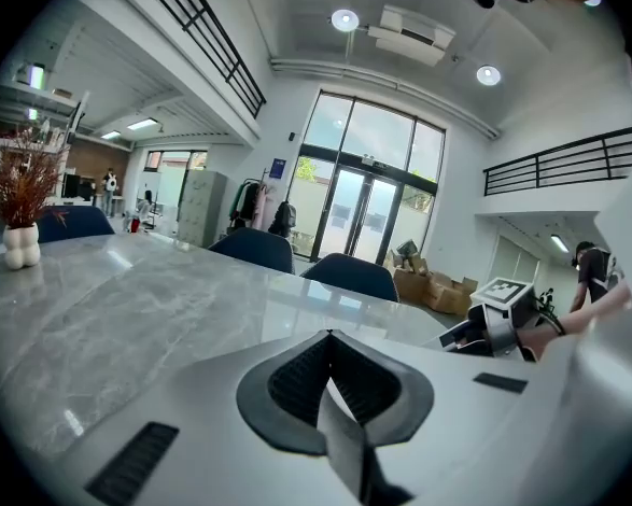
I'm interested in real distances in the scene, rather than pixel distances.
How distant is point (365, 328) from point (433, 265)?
413.3 cm

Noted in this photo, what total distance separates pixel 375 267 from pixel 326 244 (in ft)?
10.43

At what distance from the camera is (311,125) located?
344.3 cm

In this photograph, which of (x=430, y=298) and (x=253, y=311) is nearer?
(x=253, y=311)

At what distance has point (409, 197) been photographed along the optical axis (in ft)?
11.64

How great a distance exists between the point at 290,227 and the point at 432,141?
4.38 meters

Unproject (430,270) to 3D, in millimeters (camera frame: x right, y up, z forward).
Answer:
(2751, -438, 3419)

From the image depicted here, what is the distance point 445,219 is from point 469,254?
49.50 inches

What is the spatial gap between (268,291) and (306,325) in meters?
0.15

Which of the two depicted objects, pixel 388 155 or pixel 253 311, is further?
pixel 388 155

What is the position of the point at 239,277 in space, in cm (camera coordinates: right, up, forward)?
(-21.1, -6.7, 42.9)

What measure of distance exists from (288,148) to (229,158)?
4.888ft

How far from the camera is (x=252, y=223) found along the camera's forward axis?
3.13 meters

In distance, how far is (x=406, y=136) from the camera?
329.4 cm

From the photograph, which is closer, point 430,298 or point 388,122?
point 430,298

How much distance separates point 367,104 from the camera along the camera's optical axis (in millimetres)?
3250

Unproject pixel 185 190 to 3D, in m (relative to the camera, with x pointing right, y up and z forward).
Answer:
(-3.129, 1.490, 3.213)

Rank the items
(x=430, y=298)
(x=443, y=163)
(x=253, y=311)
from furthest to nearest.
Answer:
(x=443, y=163), (x=430, y=298), (x=253, y=311)

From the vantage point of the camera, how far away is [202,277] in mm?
363

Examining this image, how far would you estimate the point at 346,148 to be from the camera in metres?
3.47

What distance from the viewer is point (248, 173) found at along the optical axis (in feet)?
11.41

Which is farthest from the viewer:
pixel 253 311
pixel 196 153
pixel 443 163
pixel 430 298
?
pixel 196 153

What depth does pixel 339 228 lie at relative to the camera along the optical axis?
377.7 cm
